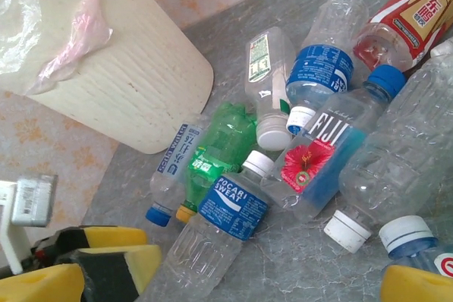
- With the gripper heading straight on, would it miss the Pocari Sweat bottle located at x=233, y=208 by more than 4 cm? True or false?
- True
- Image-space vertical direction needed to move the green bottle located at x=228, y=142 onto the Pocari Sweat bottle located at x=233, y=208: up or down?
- Down
